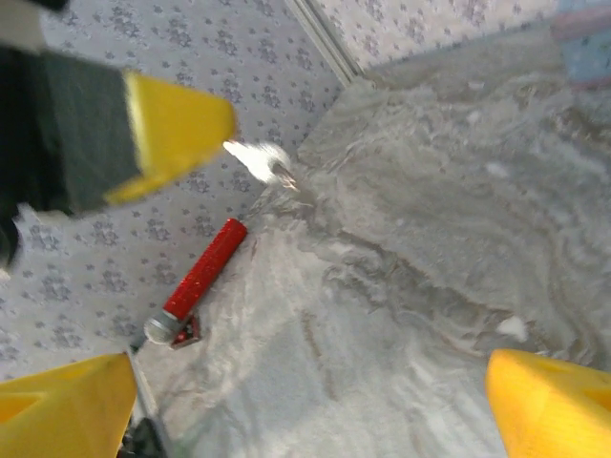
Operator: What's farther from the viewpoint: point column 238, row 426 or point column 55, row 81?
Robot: Point column 238, row 426.
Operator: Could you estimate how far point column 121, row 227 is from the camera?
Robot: 0.645 m.
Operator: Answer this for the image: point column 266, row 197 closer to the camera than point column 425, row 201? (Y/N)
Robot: N.
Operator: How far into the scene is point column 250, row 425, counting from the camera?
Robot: 0.383 m.
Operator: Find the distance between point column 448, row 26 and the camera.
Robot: 0.617 m.
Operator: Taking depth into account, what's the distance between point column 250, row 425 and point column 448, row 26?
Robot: 0.660 m.
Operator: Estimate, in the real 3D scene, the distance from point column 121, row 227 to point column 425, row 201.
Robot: 0.508 m.
